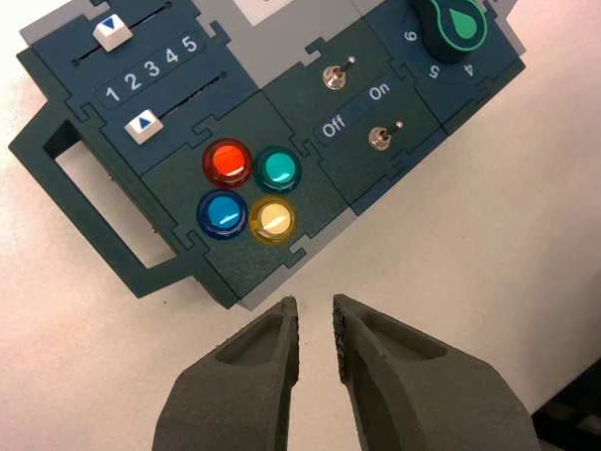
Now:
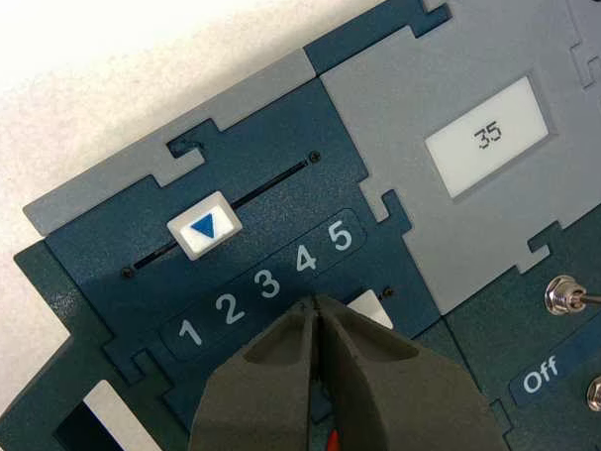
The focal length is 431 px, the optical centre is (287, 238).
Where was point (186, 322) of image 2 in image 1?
[109, 88]
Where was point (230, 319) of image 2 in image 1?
[133, 87]
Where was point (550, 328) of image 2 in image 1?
[333, 98]
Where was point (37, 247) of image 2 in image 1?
[27, 50]
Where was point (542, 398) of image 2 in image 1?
[338, 140]
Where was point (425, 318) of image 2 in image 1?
[249, 90]
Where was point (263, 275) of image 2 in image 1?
[149, 63]
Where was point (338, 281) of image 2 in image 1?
[192, 68]
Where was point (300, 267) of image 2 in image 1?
[169, 60]
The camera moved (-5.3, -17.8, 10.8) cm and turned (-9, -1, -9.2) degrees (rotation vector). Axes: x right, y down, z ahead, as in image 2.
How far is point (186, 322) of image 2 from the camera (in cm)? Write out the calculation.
Match in image 1: (109, 88)
Lens distortion: small
Without the rotation = (109, 88) rotated by (9, 1, 9.2) degrees = (138, -20)
Shift in y = -20 − 322 = -342 px
Pixels from centre = -20 − 238 = -258 px
Depth = (focal length × move down − pixels from centre × move ahead) / shift = (431 × (-17.8) − (-258) × 10.8) / (-342) = (-7671.8 − (-2786.4)) / (-342) = -4885.4 / (-342) = 14.3 cm
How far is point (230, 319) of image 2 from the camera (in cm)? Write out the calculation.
Match in image 1: (133, 87)
Lens distortion: small
Without the rotation = (133, 87) rotated by (9, 1, 9.2) degrees = (164, -17)
Shift in y = -17 − 319 = -336 px
Pixels from centre = -17 − 238 = -255 px
Depth = (focal length × move down − pixels from centre × move ahead) / shift = (431 × (-17.8) − (-255) × 10.8) / (-336) = (-7671.8 − (-2754)) / (-336) = -4917.8 / (-336) = 14.6 cm
